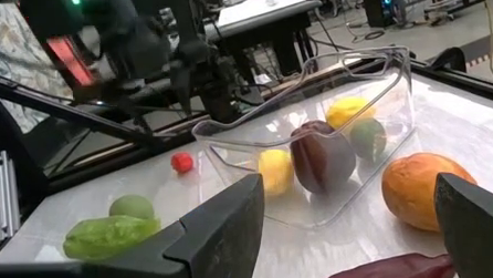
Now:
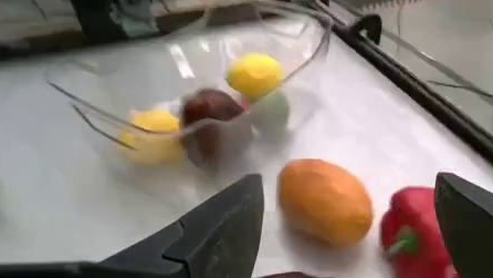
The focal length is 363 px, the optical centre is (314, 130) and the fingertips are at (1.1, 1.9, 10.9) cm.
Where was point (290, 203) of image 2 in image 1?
[394, 199]
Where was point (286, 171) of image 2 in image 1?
[386, 173]
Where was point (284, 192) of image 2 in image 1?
[387, 192]
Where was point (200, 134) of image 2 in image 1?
[303, 145]
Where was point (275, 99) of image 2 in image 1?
[369, 122]
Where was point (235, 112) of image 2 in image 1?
[333, 130]
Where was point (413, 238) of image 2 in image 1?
out of view
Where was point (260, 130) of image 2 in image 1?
[363, 157]
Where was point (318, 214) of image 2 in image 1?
[422, 198]
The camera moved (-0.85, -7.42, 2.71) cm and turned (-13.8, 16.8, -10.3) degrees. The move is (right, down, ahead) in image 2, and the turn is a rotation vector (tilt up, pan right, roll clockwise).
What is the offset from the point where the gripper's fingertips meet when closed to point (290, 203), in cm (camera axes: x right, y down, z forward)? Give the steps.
In image 1: (394, 199)
Lens distortion: small
With the camera's turn undone = (394, 199) rotated by (13.8, -16.8, 10.3) degrees = (281, 113)
Disparity in y = 113 − 203 = -90 px
Pixels from centre = 113 − 130 = -17 px
Depth = (focal length × move down − pixels from centre × move ahead) ÷ disparity = (363 × (-7.42) − (-17) × 2.71) ÷ (-90) = (-2693.46 − (-46.07)) ÷ (-90) = -2647.39 ÷ (-90) = 29.4 cm
Right of the camera = (x − centre x) × depth ÷ focal length = (290 − 314) × 29.4 ÷ 363 = -1.9 cm
Down from the camera = (y − centre y) × depth ÷ focal length = (203 − 130) × 29.4 ÷ 363 = 5.9 cm
From the fingertips = (right, down, depth) − fingertips = (-1.9, 5.9, 29.4) − (1.1, 1.9, 10.9) = (-3.0, 4.0, 18.5) cm
Between the fingers? no
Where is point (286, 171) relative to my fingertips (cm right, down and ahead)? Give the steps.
In image 1: (386, 173)
Lens distortion: small
With the camera's turn undone = (386, 173) rotated by (13.8, -16.8, 10.3) degrees = (278, 87)
Disparity in y = 87 − 171 = -84 px
Pixels from centre = 87 − 130 = -43 px
Depth = (focal length × move down − pixels from centre × move ahead) ÷ disparity = (363 × (-7.42) − (-43) × 2.71) ÷ (-84) = (-2693.46 − (-116.53)) ÷ (-84) = -2576.93 ÷ (-84) = 30.7 cm
Right of the camera = (x − centre x) × depth ÷ focal length = (286 − 314) × 30.7 ÷ 363 = -2.4 cm
Down from the camera = (y − centre y) × depth ÷ focal length = (171 − 130) × 30.7 ÷ 363 = 3.5 cm
From the fingertips = (right, down, depth) − fingertips = (-2.4, 3.5, 30.7) − (1.1, 1.9, 10.9) = (-3.5, 1.6, 19.8) cm
Between the fingers? no
